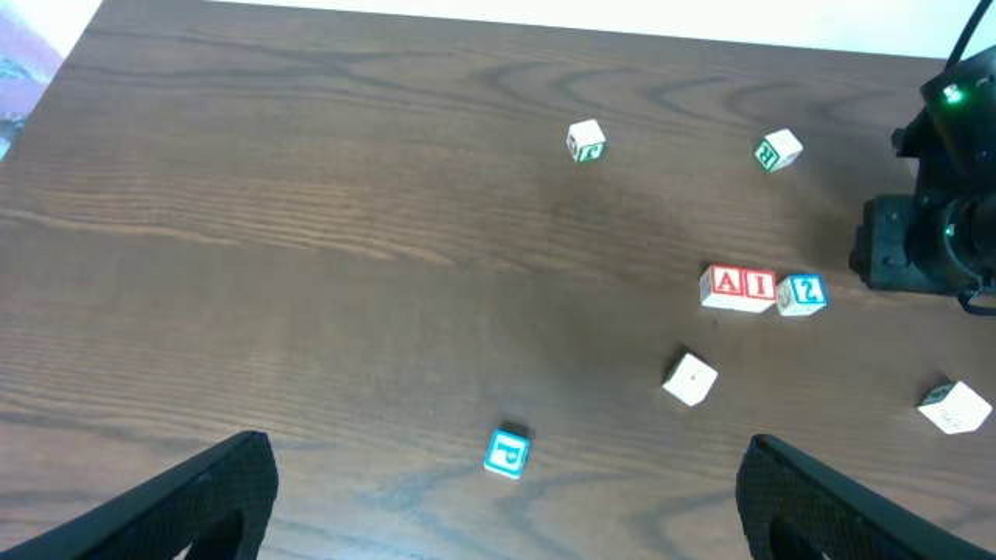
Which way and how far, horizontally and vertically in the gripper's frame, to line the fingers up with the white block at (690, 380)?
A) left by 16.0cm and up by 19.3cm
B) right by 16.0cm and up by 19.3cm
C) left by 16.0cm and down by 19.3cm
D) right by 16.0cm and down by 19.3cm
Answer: D
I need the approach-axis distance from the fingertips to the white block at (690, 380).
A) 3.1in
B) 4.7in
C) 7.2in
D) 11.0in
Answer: D
